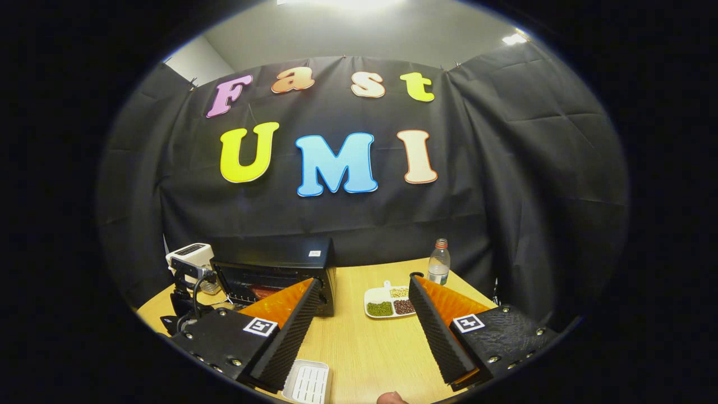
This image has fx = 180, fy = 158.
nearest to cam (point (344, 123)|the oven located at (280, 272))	oven located at (280, 272)
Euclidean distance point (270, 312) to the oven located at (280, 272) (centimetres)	29.5
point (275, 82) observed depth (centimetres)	67.2
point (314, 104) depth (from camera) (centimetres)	70.4
